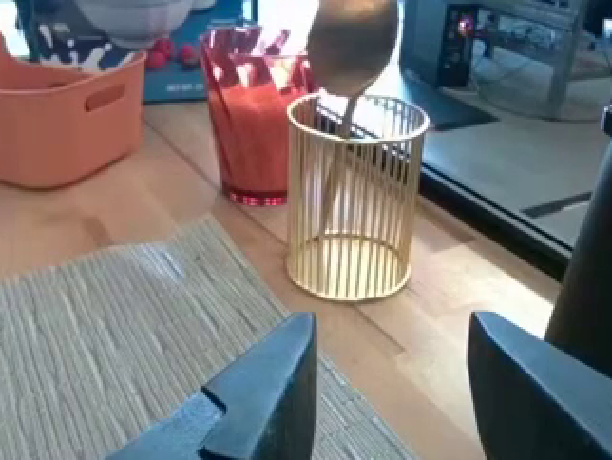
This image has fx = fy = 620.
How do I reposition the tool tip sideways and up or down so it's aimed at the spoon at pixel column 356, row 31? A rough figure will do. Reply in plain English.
Translate 0 inches to the left and 2 inches up.

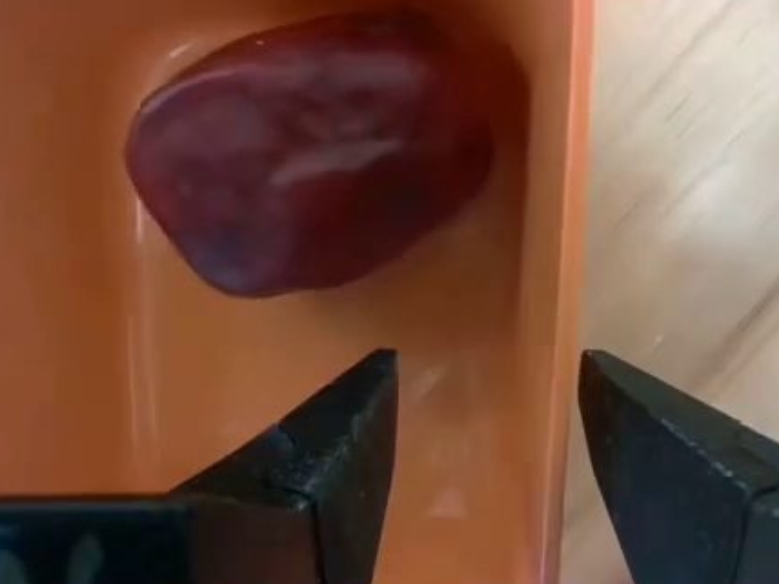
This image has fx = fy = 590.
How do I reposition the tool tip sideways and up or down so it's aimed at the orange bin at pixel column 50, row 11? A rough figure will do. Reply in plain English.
Translate 4 inches to the left and 3 inches up.

